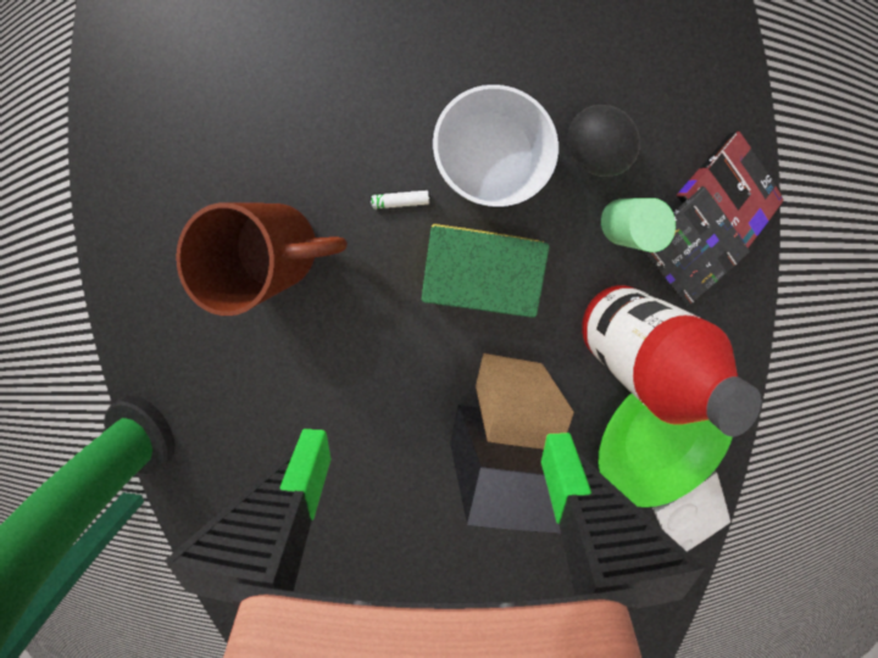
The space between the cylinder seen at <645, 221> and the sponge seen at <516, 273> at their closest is 5.7 centimeters.
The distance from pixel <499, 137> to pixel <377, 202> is 10.8 centimeters.
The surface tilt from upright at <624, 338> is 0°.
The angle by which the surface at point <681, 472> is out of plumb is 62°.
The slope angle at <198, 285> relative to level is 90°.
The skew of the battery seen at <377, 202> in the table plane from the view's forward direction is 87°.
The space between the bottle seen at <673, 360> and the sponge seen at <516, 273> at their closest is 5.1 centimeters.
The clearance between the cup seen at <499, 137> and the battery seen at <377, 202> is 1.9 centimeters.
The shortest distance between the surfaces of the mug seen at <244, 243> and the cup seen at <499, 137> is 8.0 centimeters.
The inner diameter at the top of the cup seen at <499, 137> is 7.9 centimeters.
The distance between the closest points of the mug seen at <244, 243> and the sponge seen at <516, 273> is 5.8 centimeters.
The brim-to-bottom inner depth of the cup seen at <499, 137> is 5.2 centimeters.
